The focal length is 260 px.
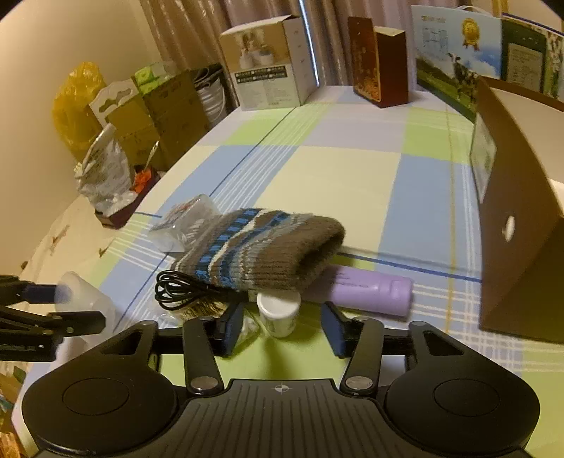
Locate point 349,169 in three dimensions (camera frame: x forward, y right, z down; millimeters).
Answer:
(305, 83, -90)

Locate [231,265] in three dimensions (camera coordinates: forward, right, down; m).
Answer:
(0.171, -0.032, 0.014)

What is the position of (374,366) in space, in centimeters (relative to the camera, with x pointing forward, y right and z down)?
(6.4, 2.6, 3.4)

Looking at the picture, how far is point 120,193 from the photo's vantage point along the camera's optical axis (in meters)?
0.880

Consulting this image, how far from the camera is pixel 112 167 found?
0.870 m

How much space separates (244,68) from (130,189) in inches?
28.29

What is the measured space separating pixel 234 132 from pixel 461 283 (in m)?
0.426

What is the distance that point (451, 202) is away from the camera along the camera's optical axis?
23.7 centimetres

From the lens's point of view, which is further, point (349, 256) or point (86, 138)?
point (86, 138)

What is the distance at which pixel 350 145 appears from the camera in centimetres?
34.0

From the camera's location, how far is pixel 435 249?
0.208 metres

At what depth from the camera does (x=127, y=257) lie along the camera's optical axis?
29.8cm

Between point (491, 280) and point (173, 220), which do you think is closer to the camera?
point (491, 280)

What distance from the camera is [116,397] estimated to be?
0.044 metres

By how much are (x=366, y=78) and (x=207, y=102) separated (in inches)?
42.80

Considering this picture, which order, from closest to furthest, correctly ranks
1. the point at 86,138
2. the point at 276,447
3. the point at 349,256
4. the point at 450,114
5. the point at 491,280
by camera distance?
1. the point at 276,447
2. the point at 491,280
3. the point at 349,256
4. the point at 450,114
5. the point at 86,138

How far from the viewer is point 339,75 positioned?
44.68 inches

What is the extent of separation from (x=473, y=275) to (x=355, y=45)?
0.431 meters

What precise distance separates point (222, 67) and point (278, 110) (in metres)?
1.106

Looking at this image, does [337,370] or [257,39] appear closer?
[337,370]

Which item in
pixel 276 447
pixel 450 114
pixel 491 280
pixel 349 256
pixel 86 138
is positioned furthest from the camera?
pixel 86 138

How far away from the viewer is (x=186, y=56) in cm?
133.6

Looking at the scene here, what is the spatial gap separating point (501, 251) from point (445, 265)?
0.060 m
